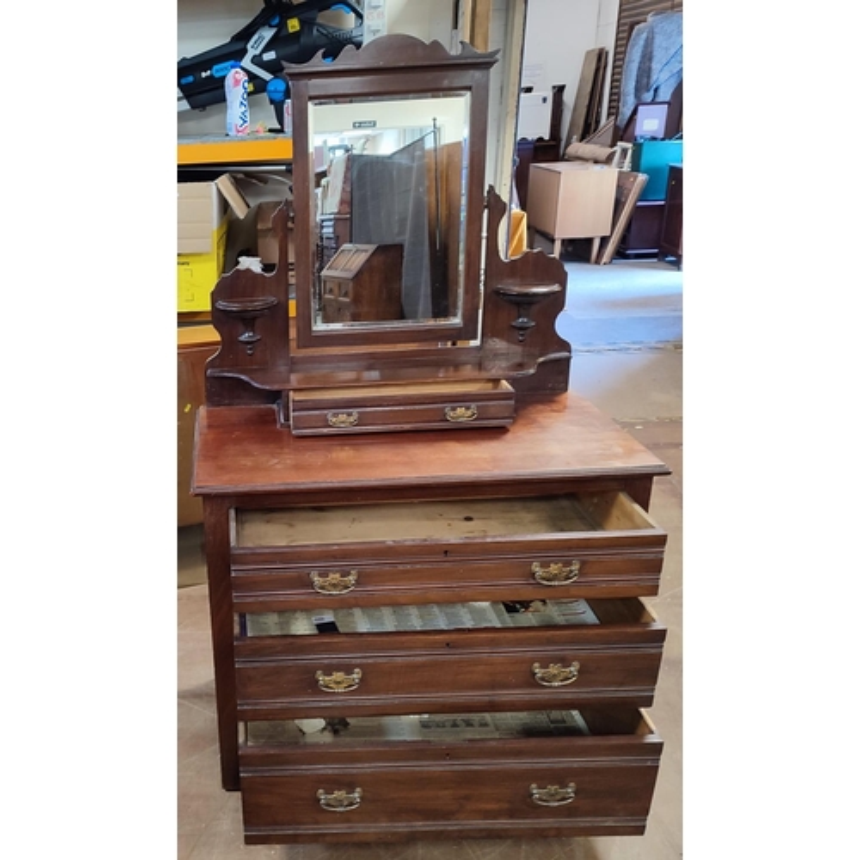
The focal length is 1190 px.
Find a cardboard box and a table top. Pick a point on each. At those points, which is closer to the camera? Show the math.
Cardboard box: pixel (221, 229), depth ≈ 326.2 cm
Table top: pixel (411, 454), depth ≈ 235.9 cm
Compare the depths: 235.9 < 326.2
Closer to the camera: table top
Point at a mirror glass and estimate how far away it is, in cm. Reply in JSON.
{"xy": [389, 208], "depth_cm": 243.2}
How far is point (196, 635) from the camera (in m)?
3.038
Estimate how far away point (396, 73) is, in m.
2.342
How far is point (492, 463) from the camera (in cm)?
232.9
